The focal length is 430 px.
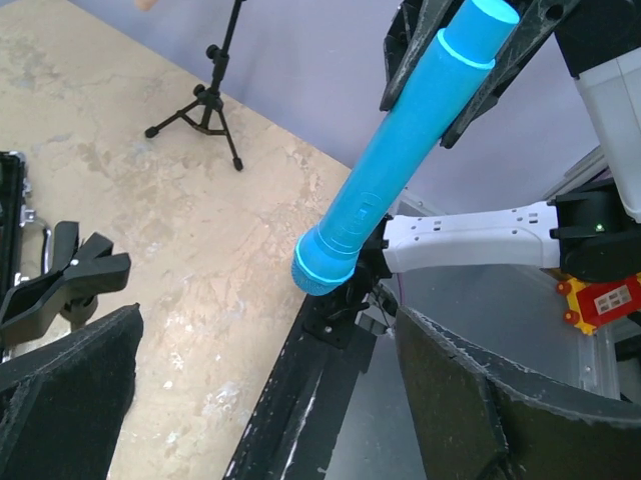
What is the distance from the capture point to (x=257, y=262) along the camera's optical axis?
65.0 cm

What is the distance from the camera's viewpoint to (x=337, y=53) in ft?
2.400

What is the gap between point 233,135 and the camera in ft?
2.534

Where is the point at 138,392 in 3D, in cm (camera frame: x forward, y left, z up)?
(48.8, 21.4, -17.9)

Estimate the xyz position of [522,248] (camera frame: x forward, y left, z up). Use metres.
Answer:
(0.491, -0.222, -0.009)

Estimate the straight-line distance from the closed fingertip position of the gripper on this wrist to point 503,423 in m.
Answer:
0.087

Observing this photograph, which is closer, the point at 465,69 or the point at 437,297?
the point at 465,69

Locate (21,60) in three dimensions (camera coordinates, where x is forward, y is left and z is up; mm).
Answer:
(668, 490, 295)

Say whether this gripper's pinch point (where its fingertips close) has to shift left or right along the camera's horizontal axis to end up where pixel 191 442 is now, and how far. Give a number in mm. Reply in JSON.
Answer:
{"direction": "left", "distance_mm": 131}

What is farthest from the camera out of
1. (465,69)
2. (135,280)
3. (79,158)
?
(79,158)

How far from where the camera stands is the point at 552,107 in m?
0.679

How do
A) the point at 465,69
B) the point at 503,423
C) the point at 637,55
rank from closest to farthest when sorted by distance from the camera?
the point at 503,423
the point at 465,69
the point at 637,55

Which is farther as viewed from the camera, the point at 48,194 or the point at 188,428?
the point at 48,194

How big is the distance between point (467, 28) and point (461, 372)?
0.158m

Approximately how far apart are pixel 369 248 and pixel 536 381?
0.467 m

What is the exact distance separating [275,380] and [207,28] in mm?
623

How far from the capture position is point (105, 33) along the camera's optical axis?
77.7 centimetres

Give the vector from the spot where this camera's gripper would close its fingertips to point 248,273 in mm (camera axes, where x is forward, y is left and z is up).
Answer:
(487, 89, -24)

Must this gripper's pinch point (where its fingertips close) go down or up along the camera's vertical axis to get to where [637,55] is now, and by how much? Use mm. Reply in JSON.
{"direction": "up", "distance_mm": 159}

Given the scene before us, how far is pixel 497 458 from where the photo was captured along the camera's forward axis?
78 mm

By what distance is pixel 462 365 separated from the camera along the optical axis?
94 millimetres

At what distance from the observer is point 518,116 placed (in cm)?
70.5

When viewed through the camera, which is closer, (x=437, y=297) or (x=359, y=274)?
(x=359, y=274)

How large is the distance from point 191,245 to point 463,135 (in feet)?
1.620

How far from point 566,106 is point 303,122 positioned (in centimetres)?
44.2

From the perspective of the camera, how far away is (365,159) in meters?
0.258

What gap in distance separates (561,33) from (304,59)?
515mm
